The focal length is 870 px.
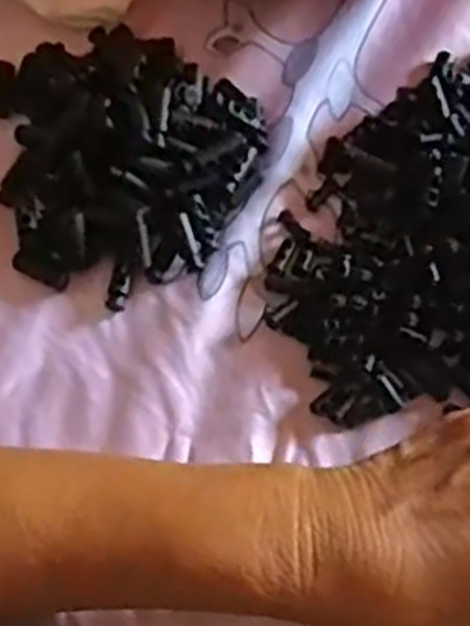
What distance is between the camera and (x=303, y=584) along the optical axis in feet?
0.875

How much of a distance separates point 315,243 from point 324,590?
0.570 feet

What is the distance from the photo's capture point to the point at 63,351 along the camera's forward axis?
15.20 inches

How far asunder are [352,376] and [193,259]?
0.086m

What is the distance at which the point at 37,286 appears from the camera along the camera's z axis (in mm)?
397

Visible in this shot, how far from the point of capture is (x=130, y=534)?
0.274 meters

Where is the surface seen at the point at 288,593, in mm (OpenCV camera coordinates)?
(17, 89, 267)

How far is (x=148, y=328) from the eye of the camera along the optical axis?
0.386 metres

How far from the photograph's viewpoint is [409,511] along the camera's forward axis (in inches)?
10.80

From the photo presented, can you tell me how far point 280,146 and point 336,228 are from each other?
0.048m

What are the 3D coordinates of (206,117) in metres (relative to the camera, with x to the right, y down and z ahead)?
(-0.012, -0.082, 0.401)

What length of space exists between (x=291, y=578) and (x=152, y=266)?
172 millimetres

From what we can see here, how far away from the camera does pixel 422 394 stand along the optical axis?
1.206ft

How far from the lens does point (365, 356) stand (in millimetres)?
370

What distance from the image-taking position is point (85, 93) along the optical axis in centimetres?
39.8

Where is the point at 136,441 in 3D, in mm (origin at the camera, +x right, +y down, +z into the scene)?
(-42, 55, 367)
